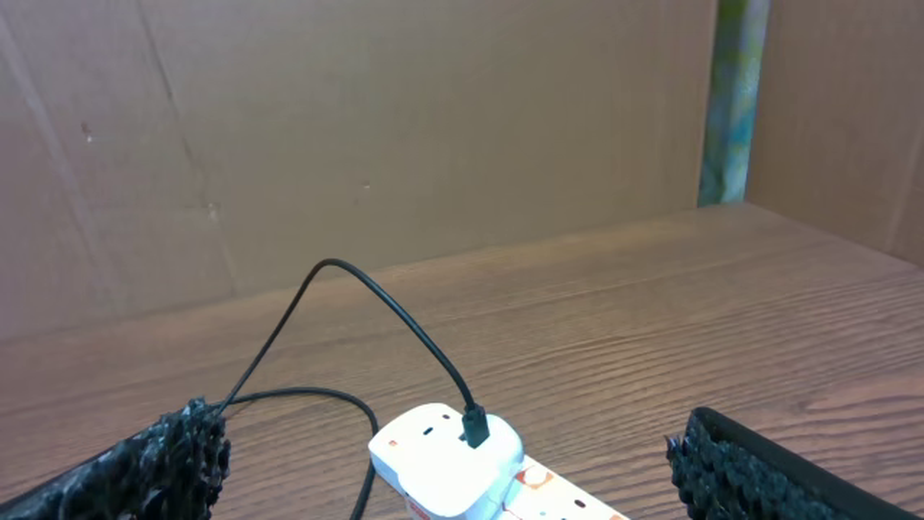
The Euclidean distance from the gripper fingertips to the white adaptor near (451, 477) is 17.4 cm.
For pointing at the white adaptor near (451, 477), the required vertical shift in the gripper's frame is down.
